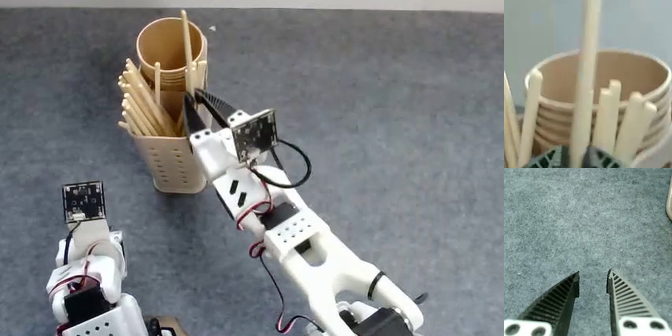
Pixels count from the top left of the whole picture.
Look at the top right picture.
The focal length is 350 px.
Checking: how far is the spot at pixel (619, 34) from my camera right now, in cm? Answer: 43 centimetres
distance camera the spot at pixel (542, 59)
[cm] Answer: 51 centimetres
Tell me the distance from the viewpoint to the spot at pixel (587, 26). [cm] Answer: 12 centimetres
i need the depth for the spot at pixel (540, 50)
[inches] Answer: 20 inches
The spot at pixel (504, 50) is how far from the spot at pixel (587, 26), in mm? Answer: 445 millimetres
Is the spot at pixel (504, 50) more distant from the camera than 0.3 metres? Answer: yes
